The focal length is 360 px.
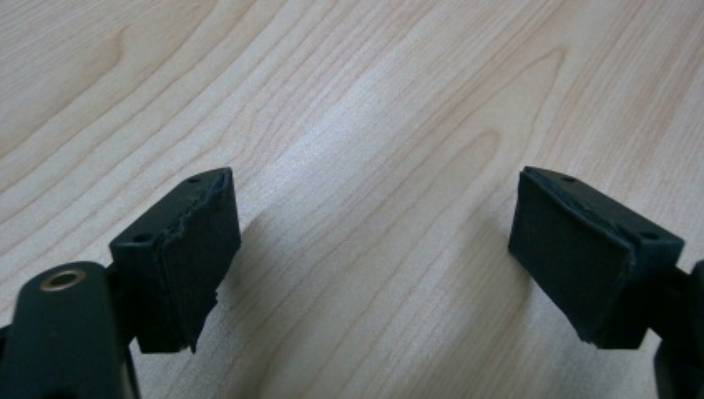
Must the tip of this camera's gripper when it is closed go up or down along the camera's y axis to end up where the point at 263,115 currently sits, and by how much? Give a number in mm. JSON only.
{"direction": "up", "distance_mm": 35}

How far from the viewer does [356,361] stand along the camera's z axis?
0.090 metres

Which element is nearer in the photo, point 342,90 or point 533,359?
point 533,359

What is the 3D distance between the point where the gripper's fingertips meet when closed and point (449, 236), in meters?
0.021

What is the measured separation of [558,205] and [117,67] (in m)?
0.145

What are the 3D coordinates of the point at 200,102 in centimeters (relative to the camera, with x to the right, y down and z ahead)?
(-5.1, -3.3, 12.1)

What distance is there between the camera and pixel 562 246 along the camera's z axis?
0.071 m

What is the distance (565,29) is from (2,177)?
0.199 meters

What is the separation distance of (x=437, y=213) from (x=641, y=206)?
6.2 cm

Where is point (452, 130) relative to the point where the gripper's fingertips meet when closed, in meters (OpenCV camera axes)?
(0.023, -0.030, 0.004)

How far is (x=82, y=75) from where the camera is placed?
0.412 ft

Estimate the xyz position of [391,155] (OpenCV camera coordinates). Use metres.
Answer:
(0.012, -0.014, 0.114)

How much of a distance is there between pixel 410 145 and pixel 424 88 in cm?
2.4

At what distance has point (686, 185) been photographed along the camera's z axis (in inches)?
4.34

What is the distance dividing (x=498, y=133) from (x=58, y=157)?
0.140 m

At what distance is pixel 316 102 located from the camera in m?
0.122

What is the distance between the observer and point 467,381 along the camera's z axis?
88mm

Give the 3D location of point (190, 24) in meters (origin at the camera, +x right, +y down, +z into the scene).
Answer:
(-0.062, -0.067, 0.136)

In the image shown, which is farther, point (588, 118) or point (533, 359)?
point (588, 118)

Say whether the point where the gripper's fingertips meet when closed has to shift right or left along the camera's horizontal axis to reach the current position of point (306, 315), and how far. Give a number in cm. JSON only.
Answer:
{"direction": "left", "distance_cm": 2.2}

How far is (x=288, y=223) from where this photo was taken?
0.104 meters

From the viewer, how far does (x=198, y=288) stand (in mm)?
74

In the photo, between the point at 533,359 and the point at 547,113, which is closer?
the point at 533,359

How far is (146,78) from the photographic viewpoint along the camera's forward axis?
0.125m
